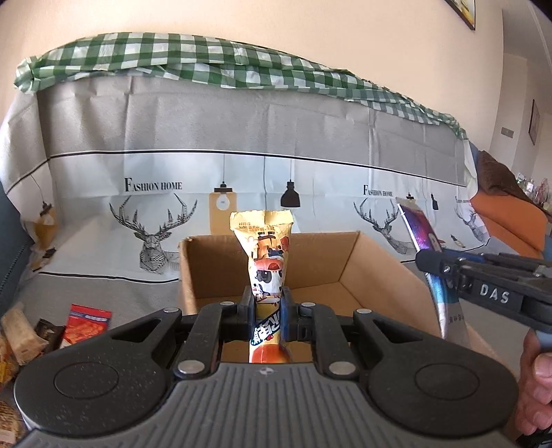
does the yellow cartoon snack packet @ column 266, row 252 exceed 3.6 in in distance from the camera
Yes.

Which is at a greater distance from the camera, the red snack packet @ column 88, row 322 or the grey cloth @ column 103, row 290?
The grey cloth.

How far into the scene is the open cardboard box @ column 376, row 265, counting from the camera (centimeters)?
37.4 cm.

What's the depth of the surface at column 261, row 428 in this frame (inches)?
1.5 in.

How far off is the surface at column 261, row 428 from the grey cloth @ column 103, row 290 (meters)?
0.393 m.

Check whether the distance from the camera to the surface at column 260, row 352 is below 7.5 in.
Yes.

